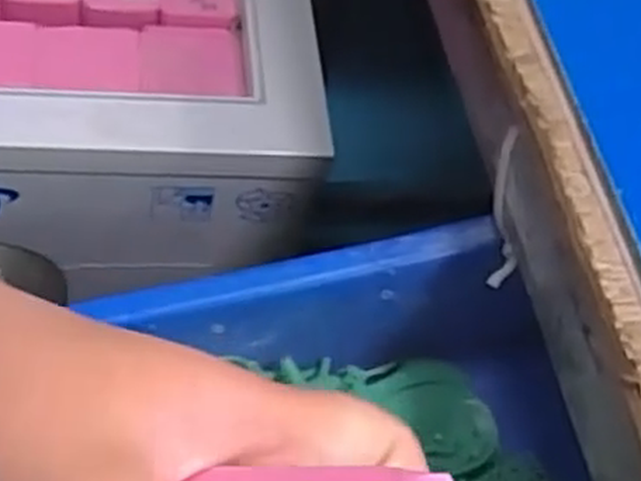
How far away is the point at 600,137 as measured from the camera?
27.3 centimetres

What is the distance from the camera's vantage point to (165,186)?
1.512ft

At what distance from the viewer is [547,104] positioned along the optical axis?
0.918 ft

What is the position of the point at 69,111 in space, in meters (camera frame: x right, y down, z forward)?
(-0.126, -0.065, 0.441)

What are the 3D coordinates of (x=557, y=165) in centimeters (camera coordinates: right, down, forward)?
(6.8, -2.2, 27.2)

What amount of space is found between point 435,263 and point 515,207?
3.7cm

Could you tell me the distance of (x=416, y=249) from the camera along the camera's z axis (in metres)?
0.325

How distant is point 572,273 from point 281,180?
0.717ft

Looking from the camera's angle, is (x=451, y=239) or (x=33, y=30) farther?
(x=33, y=30)

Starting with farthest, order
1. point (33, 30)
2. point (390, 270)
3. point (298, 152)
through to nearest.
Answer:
point (33, 30)
point (298, 152)
point (390, 270)

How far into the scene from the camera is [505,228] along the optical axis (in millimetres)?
314

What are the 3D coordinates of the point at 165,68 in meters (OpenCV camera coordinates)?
(-0.090, -0.100, 0.511)

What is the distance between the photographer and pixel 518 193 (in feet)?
0.987

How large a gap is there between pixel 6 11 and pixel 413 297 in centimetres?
30.1

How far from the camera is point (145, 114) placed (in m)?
0.446

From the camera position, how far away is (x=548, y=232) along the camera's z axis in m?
0.284

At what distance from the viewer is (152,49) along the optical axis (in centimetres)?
51.2

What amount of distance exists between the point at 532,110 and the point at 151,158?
0.213 m

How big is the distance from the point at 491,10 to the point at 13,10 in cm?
30.2

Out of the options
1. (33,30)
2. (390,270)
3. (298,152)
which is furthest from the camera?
(33,30)

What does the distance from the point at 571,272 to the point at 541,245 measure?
0.017 m

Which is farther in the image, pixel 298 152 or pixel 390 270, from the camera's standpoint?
pixel 298 152
